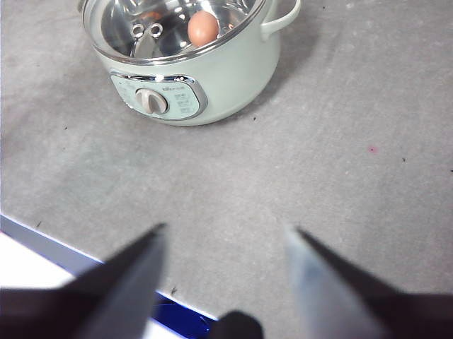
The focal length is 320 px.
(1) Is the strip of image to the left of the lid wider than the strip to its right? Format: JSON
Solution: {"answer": "no"}
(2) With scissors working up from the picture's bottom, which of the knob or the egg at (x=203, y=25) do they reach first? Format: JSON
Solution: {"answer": "the knob"}
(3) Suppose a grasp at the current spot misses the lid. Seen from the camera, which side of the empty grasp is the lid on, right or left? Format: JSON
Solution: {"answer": "left"}
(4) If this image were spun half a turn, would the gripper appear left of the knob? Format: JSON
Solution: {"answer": "yes"}
